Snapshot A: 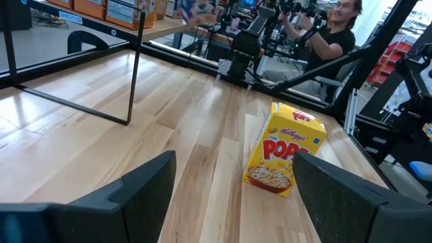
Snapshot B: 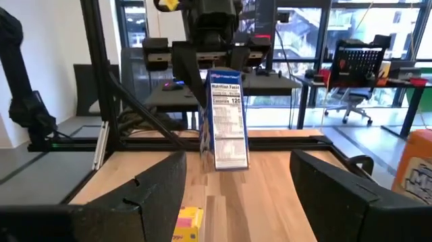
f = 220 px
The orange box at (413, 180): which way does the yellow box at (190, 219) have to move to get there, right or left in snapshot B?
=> right
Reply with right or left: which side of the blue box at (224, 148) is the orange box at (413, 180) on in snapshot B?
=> right
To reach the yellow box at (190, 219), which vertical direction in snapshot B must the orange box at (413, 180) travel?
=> down
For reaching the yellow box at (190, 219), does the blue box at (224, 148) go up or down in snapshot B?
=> down
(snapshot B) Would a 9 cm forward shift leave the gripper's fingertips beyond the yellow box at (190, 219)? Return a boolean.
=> false
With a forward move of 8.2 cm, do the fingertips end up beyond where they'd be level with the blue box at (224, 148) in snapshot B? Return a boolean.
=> false
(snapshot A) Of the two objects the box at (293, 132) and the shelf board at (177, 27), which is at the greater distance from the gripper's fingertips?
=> the shelf board
